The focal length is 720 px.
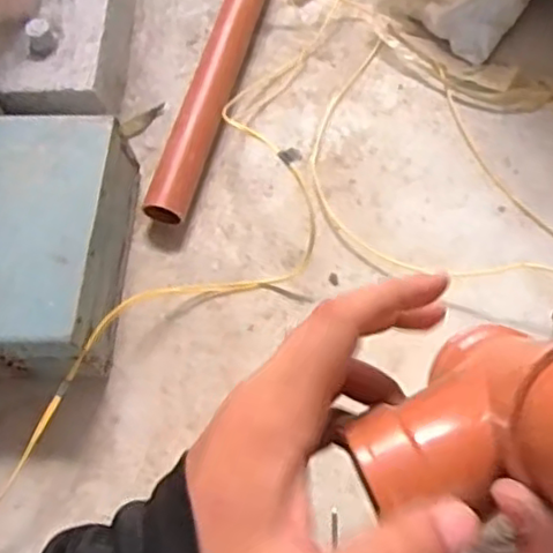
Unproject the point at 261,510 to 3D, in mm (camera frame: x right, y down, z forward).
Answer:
(-4, 76, 244)

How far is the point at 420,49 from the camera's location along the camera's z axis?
3.404 ft

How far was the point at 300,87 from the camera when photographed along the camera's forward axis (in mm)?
1048

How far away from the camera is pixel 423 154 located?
986mm

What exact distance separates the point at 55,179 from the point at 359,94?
1.448ft

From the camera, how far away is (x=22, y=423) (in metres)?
0.913

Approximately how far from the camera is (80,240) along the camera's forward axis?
83.7 centimetres

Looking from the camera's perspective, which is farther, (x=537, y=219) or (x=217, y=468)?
(x=537, y=219)

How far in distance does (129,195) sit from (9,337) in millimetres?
252

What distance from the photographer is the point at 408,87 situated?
1026mm

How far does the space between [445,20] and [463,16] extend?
2.7 cm

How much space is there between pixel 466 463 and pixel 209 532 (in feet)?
0.301

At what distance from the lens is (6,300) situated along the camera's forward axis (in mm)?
829

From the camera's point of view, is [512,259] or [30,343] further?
[512,259]

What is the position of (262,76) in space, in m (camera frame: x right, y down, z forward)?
(-0.020, -0.298, 1.056)

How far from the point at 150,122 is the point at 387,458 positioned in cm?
86.2

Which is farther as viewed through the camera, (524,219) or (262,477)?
(524,219)

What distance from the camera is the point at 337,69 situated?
3.455 ft

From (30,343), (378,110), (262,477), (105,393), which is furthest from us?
(378,110)

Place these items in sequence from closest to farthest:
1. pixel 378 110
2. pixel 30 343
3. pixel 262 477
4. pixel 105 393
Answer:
pixel 262 477
pixel 30 343
pixel 105 393
pixel 378 110

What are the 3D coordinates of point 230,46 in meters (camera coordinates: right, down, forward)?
(-0.067, -0.339, 1.046)

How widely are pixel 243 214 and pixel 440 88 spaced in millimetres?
342

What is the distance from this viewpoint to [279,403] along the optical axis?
26.1cm
